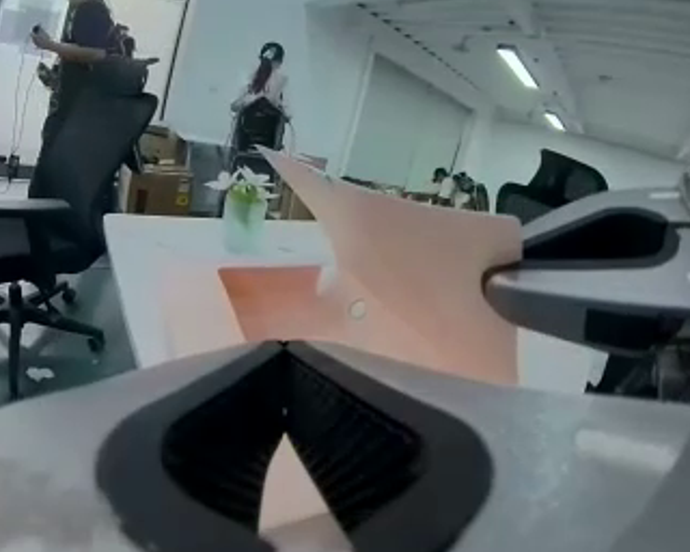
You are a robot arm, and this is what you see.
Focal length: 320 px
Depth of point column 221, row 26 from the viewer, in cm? Looks like 213.5 centimetres.
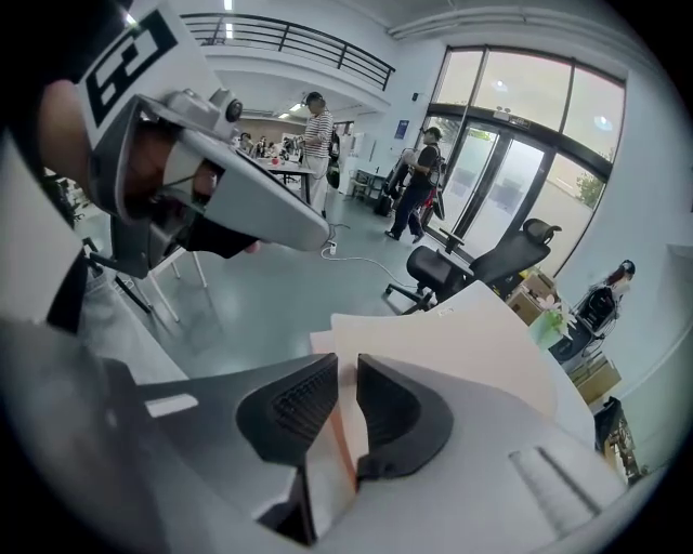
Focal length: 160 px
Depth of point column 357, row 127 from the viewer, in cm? Looks like 373.0 centimetres.
